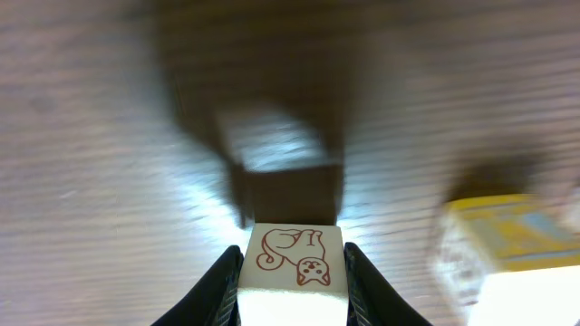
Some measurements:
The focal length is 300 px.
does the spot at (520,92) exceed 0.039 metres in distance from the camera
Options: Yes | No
Yes
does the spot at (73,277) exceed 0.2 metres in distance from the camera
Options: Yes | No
No
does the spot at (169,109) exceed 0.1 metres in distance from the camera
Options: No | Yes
No
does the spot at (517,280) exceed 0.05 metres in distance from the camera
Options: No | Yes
Yes
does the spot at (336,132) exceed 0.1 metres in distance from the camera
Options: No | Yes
No
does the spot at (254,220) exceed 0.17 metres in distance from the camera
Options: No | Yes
No
